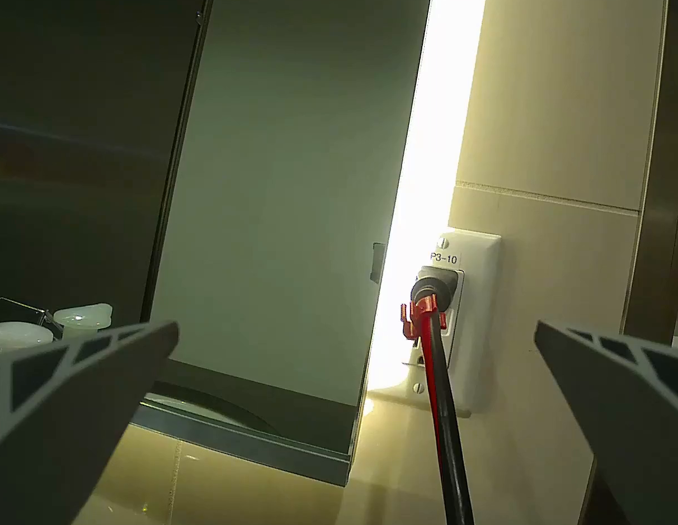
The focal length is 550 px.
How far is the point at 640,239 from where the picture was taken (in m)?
0.336

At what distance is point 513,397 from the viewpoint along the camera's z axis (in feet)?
1.189

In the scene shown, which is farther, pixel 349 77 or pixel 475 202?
pixel 475 202

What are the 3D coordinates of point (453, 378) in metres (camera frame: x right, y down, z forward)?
(0.075, 0.078, 0.364)

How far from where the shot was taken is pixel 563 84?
0.340 metres

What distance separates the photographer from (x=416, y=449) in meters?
0.377

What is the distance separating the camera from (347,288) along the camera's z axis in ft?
1.092

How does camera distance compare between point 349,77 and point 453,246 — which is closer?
point 349,77

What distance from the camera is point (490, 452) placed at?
368 mm

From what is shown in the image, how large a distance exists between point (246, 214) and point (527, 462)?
0.248m

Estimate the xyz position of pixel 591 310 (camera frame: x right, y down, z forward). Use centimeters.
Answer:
(16.4, 3.4, 34.9)

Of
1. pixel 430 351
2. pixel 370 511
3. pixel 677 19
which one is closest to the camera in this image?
pixel 430 351

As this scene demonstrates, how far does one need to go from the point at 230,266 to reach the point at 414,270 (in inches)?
4.78

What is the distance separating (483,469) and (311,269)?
0.583 ft

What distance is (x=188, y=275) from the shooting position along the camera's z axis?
375mm

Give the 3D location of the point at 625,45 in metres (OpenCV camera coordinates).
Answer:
(0.191, -0.141, 0.330)

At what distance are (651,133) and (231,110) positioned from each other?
279 mm

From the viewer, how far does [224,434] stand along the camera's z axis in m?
0.332

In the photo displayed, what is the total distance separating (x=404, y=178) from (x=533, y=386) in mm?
163

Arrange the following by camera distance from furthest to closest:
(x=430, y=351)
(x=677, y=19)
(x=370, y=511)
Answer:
1. (x=370, y=511)
2. (x=677, y=19)
3. (x=430, y=351)

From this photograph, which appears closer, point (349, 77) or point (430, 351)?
point (430, 351)

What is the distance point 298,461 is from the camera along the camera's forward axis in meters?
0.324

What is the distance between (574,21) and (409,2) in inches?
4.62
